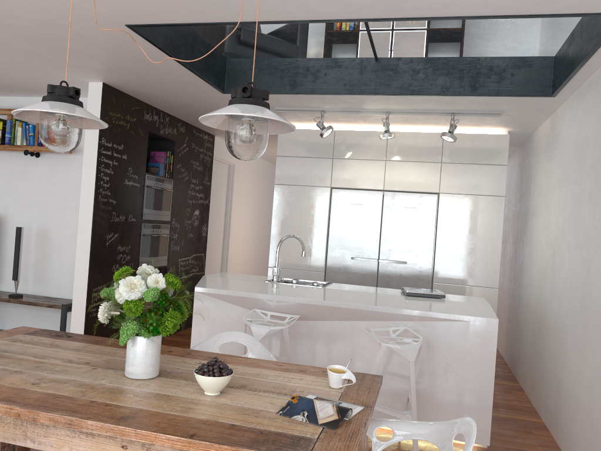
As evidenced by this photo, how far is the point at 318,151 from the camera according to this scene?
18.5 feet

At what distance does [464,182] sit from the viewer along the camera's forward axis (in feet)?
17.3

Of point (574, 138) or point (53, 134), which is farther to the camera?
point (574, 138)

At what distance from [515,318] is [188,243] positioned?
385cm

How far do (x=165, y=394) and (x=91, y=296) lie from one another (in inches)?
120

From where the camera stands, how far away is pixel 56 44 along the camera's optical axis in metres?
3.61

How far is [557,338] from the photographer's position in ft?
12.5

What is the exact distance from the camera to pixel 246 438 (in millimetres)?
1530

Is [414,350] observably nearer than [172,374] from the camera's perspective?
No

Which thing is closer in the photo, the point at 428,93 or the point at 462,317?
the point at 462,317

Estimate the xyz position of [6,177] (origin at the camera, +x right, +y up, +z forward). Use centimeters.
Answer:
(-305, 50, 541)

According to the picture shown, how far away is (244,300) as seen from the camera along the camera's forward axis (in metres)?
3.79

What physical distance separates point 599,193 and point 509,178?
3.82 m

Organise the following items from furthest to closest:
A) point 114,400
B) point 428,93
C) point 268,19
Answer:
point 428,93 → point 268,19 → point 114,400

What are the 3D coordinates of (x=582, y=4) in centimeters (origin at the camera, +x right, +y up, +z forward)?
(132, 104, 244)

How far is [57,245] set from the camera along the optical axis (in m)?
5.25

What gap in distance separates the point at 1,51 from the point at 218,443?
3.63 m

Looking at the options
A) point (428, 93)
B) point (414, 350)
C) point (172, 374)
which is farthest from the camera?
point (428, 93)

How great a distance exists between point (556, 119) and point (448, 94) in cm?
100

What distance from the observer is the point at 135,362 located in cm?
201

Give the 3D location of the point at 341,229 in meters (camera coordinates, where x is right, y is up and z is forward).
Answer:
(0.44, -0.04, 5.56)

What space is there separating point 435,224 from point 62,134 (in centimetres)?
402

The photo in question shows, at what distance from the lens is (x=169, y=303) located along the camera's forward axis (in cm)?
209
